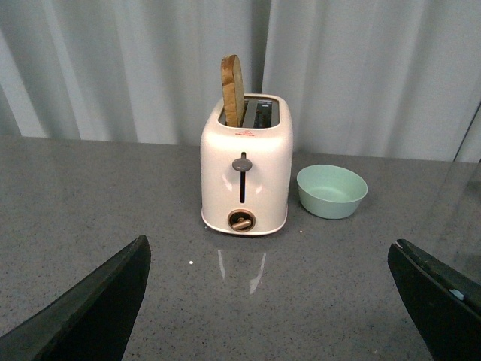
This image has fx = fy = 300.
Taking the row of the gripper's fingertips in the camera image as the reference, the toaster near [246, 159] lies above it.
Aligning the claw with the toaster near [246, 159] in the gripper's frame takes 0.1 cm to the left and 8.6 cm down.
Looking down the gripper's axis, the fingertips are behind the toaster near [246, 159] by 25.2 cm.
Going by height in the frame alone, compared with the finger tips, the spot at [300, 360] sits lower.
